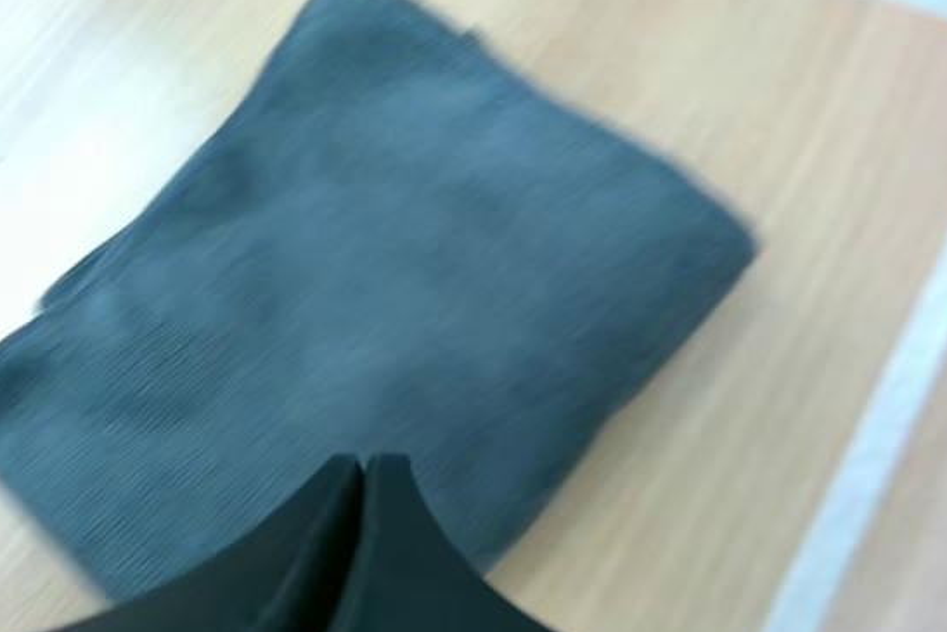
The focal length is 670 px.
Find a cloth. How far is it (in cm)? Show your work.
Position in the image: (409, 258)
Edge pixels: (112, 597), (562, 107)
Size in the image = √((562 - 112)² + (597 - 107)²) = 665 px
Real size ≈ 20.4 cm
Depth = focal length · real size / size in the image = 670 · 20.4 / 665 = 20.6 cm
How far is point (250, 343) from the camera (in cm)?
21.9
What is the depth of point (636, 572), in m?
0.196
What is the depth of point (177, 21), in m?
0.301
